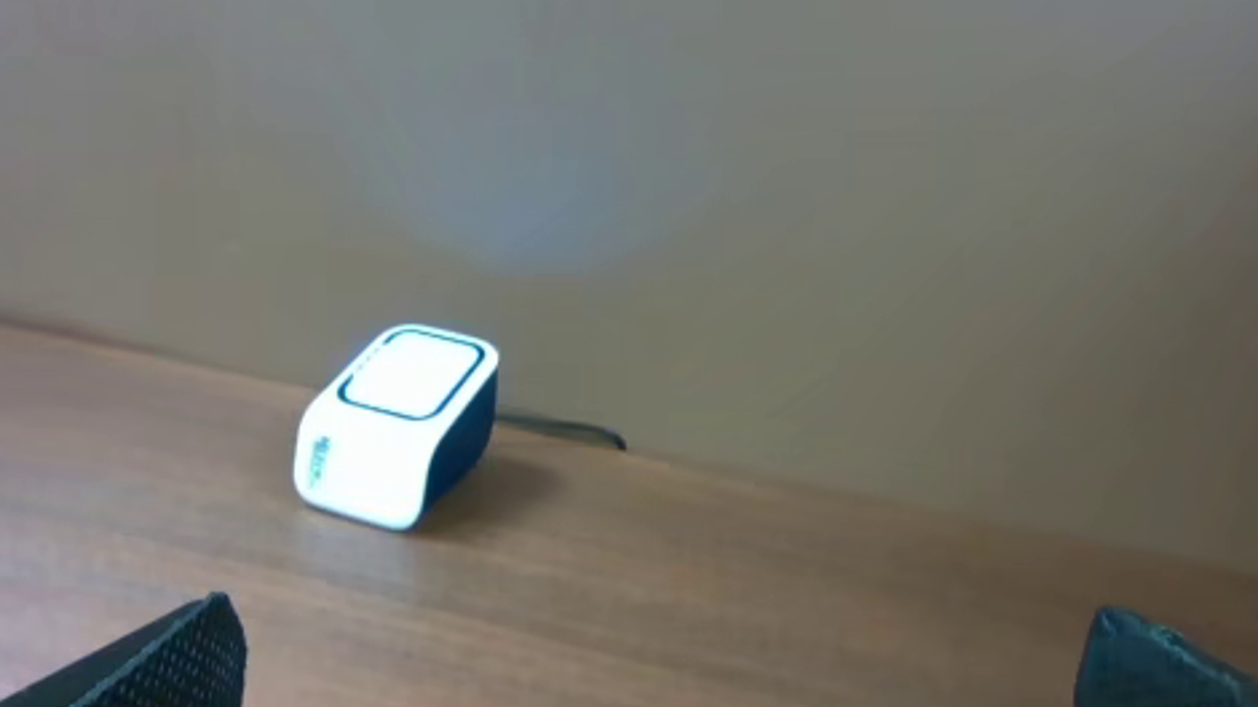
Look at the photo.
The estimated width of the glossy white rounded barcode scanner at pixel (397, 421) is 10.0 centimeters.
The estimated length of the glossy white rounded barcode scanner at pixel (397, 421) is 14.4 centimeters.
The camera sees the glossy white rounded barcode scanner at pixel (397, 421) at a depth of 51.7 centimeters.
